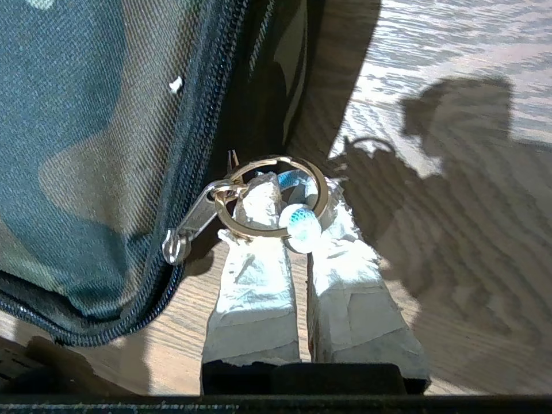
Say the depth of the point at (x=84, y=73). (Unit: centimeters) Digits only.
12.1
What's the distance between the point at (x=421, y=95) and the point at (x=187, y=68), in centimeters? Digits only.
18.8
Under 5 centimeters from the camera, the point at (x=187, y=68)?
Nope.
